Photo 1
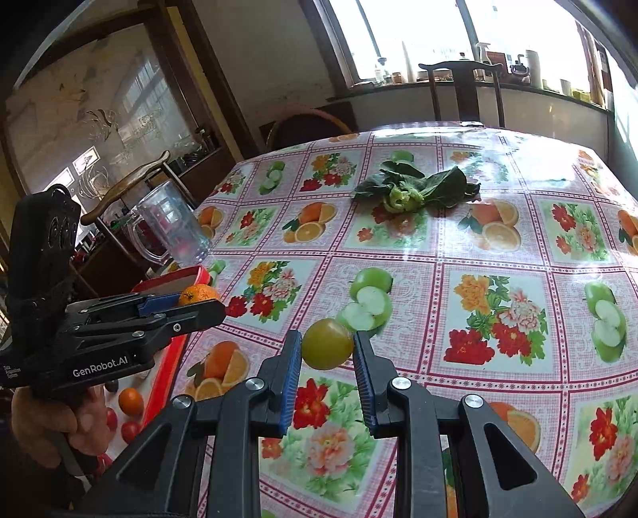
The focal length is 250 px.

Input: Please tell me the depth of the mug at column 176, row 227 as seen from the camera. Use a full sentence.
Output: From the look of it, the mug at column 176, row 227 is 0.350 metres from the camera.
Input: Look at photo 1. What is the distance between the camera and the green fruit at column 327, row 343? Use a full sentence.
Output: The range from the camera to the green fruit at column 327, row 343 is 0.116 metres.
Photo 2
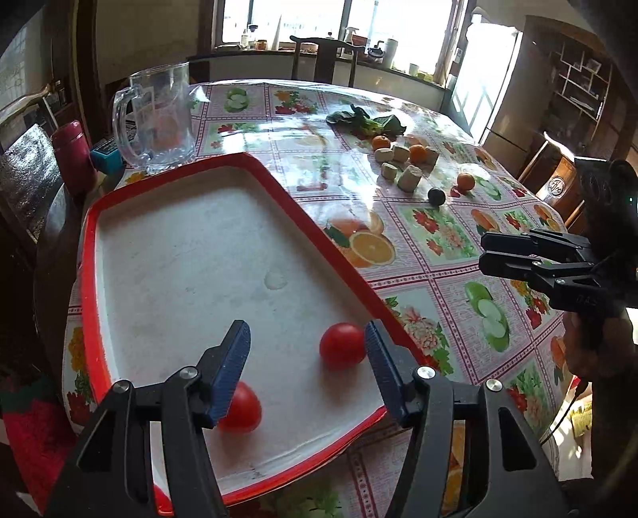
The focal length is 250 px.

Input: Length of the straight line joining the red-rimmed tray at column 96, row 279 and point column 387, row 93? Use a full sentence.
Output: Measured in 3D, the distance from the red-rimmed tray at column 96, row 279 to point column 387, row 93 is 1.932 metres.
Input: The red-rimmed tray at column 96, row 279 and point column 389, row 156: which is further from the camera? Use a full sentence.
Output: Of the red-rimmed tray at column 96, row 279 and point column 389, row 156, the more remote from the camera is point column 389, row 156.
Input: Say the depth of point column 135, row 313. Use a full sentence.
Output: The scene depth at point column 135, row 313 is 0.162 metres.
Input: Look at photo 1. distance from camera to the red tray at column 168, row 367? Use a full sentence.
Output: Looking through the camera, the red tray at column 168, row 367 is about 0.215 metres away.
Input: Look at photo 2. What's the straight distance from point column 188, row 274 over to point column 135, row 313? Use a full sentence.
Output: The Euclidean distance from point column 188, row 274 to point column 135, row 313 measures 0.058 metres.
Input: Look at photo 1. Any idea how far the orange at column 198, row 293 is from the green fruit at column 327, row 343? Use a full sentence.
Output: Measured point to point, the orange at column 198, row 293 and the green fruit at column 327, row 343 are 0.103 metres apart.
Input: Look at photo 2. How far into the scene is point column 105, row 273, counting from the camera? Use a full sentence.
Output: The camera is separated from point column 105, row 273 by 0.177 metres.
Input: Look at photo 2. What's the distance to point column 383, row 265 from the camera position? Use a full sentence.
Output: From the lens, point column 383, row 265 is about 0.229 metres away.
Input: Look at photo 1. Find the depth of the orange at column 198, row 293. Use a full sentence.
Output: From the look of it, the orange at column 198, row 293 is 0.159 metres from the camera.
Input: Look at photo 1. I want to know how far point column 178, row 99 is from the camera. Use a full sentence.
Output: Relative to the camera, point column 178, row 99 sits at a depth of 1.145 metres.
